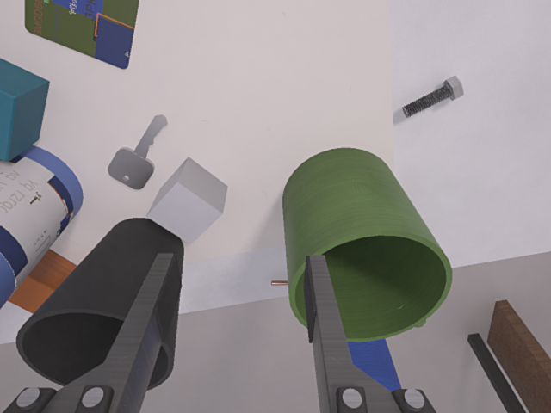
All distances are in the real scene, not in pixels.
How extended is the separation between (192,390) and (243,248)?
180.2 cm

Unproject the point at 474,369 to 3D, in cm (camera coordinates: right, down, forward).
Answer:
(101.3, 82.9, 171.2)

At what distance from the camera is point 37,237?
0.629 feet

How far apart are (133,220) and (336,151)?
0.154 metres

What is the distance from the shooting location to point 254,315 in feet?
4.702

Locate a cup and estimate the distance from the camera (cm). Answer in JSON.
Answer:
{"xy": [101, 293], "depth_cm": 17.9}

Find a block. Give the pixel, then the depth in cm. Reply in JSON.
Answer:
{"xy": [188, 201], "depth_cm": 20.6}

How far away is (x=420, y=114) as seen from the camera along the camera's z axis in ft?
0.706

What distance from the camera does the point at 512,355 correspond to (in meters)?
1.360

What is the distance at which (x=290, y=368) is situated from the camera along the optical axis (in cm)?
167.0

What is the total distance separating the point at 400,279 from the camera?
0.214 metres

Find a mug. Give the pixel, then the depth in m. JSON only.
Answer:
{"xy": [366, 268], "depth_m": 0.239}

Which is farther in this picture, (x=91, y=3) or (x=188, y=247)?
(x=188, y=247)

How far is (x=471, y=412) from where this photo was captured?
6.475 ft

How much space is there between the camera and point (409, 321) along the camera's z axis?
193 millimetres

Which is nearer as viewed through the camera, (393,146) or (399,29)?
(399,29)

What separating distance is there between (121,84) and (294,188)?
4.77 inches

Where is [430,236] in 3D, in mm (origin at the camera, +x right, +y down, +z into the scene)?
(75, 14, 163)

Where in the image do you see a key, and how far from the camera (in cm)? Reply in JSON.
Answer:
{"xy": [137, 158], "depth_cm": 22.3}

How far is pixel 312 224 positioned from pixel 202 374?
5.784 ft

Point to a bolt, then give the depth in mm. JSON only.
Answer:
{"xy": [435, 96], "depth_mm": 200}

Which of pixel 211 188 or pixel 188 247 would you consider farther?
pixel 188 247
